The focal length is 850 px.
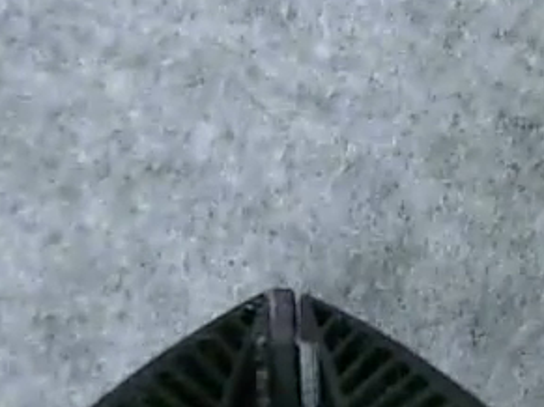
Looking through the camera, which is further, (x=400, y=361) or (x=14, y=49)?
(x=14, y=49)

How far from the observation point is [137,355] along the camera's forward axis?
13.8cm

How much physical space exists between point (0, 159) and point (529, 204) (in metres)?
0.09

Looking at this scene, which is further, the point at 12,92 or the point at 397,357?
the point at 12,92

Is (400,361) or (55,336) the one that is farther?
(55,336)

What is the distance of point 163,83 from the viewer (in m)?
0.14

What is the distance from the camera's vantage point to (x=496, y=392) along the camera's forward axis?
0.491ft

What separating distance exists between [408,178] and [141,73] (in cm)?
5.0

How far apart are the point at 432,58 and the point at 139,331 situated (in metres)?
0.07

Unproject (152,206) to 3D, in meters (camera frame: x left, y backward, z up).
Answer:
(0.020, -0.142, 0.000)

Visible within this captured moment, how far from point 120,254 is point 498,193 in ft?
0.23

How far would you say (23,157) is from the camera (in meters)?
0.14

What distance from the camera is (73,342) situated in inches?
5.38

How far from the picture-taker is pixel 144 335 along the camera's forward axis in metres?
0.14

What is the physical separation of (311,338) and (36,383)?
4.6 cm

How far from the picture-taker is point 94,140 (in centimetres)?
14.2

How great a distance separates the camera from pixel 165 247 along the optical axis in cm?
14.1

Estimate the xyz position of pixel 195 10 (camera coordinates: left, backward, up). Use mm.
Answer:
(13, -148, 34)

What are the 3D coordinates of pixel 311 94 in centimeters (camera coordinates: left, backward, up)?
(-0.7, -15.0, 1.9)

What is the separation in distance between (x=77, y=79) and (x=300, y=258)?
0.05 meters

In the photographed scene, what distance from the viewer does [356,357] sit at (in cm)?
11.5
